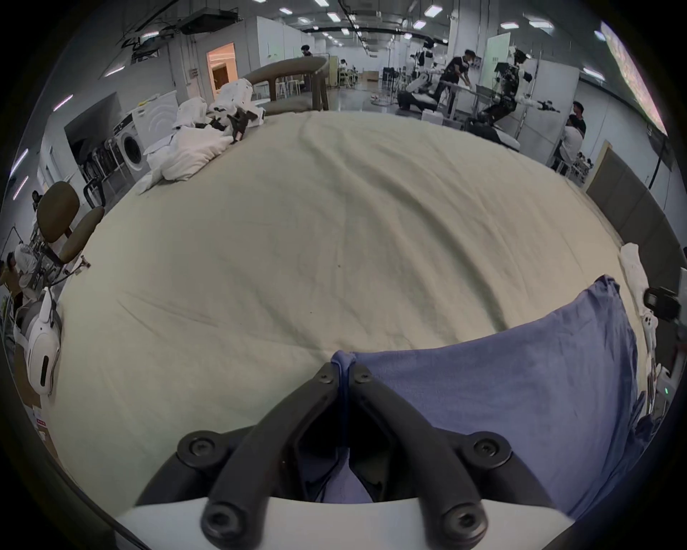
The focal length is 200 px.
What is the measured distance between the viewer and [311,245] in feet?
0.654

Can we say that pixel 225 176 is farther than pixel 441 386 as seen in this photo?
Yes

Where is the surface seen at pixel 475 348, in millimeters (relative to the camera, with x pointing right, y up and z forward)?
(103, -57, 131)

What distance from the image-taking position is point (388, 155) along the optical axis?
33.0cm

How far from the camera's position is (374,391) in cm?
7.8

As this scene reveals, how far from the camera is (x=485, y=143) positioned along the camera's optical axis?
0.507m

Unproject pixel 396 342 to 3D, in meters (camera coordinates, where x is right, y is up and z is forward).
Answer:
(0.040, -0.051, 0.146)

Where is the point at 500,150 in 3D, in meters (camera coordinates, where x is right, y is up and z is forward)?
(0.553, 0.441, 0.485)

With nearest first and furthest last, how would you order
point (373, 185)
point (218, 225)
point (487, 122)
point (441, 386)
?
1. point (441, 386)
2. point (218, 225)
3. point (373, 185)
4. point (487, 122)

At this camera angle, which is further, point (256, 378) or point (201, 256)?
point (201, 256)

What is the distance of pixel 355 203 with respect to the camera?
238mm

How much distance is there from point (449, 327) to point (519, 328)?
72 millimetres

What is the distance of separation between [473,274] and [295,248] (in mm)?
184

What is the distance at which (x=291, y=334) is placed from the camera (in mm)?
149

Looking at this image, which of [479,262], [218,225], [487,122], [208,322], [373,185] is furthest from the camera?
[487,122]

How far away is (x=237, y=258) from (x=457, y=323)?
0.218 meters

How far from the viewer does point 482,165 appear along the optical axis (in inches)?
14.10

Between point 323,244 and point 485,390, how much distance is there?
0.195 meters

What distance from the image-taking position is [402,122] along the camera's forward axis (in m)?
0.515

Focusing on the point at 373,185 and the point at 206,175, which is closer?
the point at 373,185

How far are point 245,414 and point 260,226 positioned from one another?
0.190m

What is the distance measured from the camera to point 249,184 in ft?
0.897
